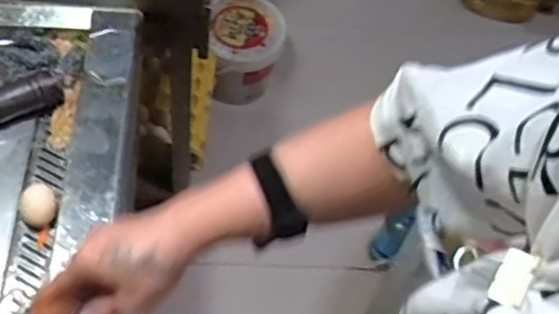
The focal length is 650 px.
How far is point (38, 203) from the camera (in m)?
0.791
